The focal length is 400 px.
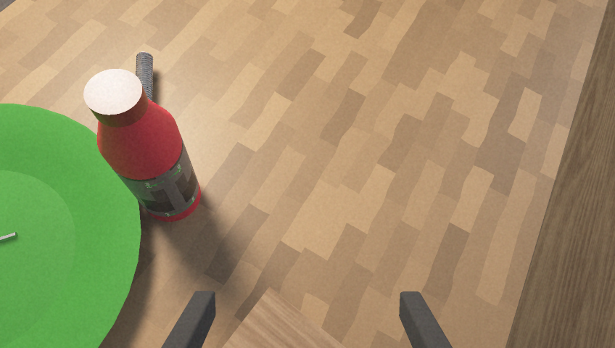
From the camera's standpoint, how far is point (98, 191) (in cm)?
33.8

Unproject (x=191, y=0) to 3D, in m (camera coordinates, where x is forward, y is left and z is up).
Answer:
(0.454, 0.132, 0.197)

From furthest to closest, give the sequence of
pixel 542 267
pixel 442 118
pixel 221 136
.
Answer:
pixel 542 267
pixel 442 118
pixel 221 136

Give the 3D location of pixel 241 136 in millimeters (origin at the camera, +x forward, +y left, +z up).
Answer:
(389, 65, 36)

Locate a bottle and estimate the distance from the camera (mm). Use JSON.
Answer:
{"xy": [142, 145], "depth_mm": 238}

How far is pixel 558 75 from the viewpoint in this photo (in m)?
0.47

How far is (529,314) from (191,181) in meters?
1.09

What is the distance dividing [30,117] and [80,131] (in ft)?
0.15

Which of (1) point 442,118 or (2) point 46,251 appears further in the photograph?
(1) point 442,118

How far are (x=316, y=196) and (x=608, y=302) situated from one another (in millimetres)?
1156

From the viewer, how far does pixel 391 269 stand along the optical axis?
0.35 m

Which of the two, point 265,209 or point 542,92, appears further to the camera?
point 542,92

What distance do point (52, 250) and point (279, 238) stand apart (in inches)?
7.27

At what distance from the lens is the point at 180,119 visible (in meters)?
0.39

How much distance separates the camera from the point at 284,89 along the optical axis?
41.7cm

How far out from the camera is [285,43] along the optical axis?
442 millimetres

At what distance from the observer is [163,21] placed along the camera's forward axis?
43.7 centimetres

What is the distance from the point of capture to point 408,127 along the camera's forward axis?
41.4 cm
